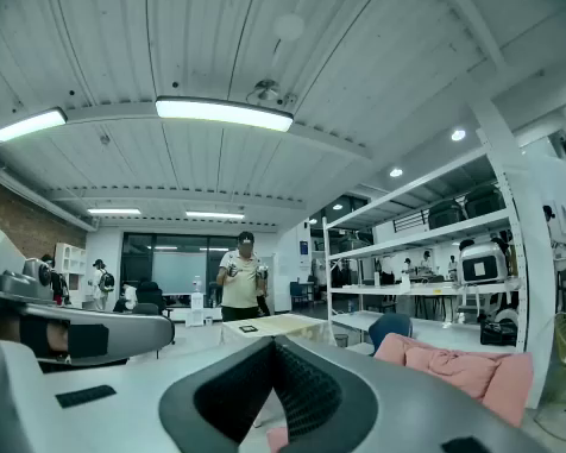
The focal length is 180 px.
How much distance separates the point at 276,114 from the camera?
1434 mm

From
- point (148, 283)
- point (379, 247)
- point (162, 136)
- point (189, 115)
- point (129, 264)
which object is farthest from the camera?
point (129, 264)

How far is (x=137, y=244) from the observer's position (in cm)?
441.2

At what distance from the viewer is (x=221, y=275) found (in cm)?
179.5

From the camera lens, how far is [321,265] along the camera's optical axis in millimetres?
5820

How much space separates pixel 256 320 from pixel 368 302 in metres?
1.676

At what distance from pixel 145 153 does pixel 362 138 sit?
9.807 ft

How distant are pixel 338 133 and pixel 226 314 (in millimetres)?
2539

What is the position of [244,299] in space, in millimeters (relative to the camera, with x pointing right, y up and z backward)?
(-417, -775, -1796)

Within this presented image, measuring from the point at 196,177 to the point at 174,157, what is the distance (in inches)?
23.99

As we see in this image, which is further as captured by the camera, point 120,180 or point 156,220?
point 156,220

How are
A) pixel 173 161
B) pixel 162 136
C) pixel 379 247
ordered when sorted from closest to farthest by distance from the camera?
pixel 379 247, pixel 162 136, pixel 173 161

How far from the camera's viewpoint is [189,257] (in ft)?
15.838

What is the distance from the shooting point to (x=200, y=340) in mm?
2850

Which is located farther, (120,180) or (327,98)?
(120,180)

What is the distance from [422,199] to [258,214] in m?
3.763

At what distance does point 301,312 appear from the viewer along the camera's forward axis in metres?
4.585

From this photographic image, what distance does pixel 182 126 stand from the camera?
1.865m

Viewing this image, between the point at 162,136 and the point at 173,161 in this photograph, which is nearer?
the point at 162,136

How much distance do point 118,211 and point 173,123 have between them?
251.4cm

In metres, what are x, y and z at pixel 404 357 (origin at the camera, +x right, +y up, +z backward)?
(0.529, -0.535, -0.558)

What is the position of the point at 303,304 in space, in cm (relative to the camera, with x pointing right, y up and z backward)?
(63.1, -230.4, -495.1)

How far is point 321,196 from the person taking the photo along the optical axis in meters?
3.601
